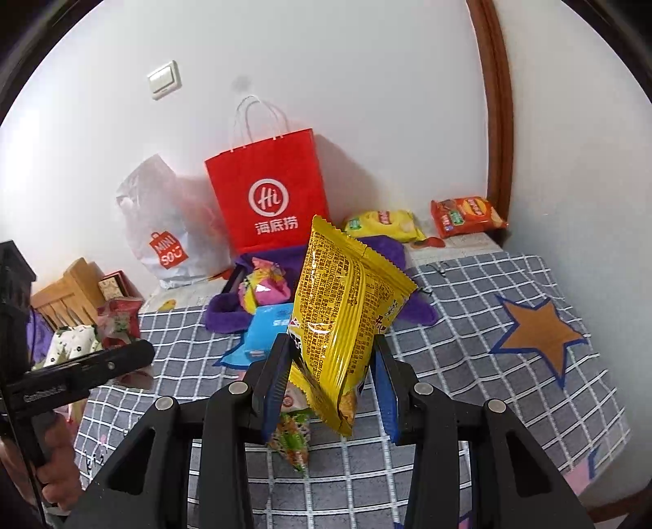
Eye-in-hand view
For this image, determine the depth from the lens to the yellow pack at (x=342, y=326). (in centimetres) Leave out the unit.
9.7
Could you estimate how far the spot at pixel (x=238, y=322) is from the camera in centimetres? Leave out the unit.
38.2
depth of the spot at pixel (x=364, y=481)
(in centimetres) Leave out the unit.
18.9
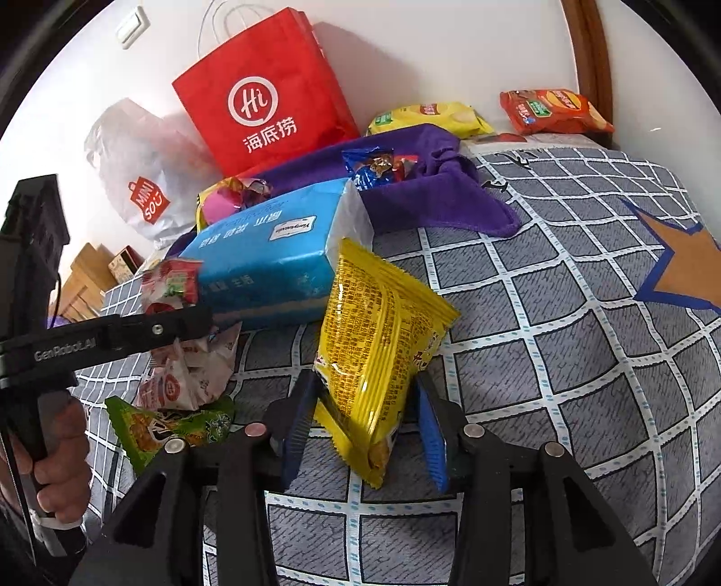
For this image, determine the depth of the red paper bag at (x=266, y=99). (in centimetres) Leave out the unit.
30.1
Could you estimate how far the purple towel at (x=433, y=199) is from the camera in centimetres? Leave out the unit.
18.4
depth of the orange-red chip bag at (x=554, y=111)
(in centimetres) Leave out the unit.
27.2
